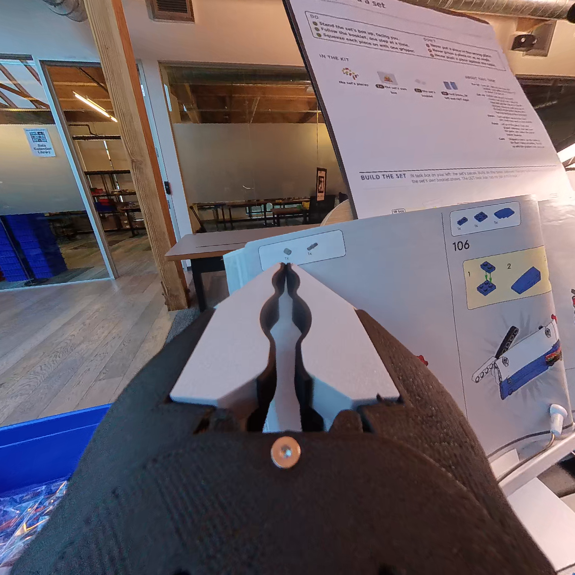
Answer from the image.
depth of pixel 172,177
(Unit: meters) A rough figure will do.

3.08 meters

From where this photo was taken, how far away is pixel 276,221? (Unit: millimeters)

3550 millimeters

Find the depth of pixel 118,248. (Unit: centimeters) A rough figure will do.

480 centimeters

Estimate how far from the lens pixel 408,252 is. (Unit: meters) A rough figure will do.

0.16 meters

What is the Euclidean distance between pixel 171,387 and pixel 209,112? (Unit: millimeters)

3833 millimeters

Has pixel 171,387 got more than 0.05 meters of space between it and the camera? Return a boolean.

true

